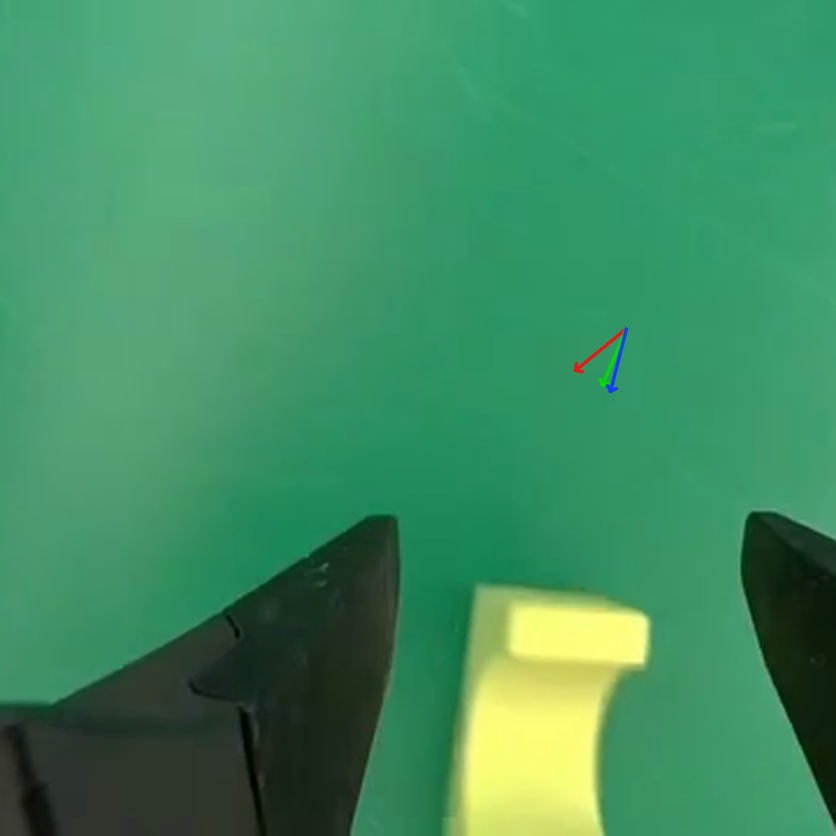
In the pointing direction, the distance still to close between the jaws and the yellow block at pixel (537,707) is three centimetres.
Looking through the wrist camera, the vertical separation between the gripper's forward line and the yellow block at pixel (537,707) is five centimetres down.
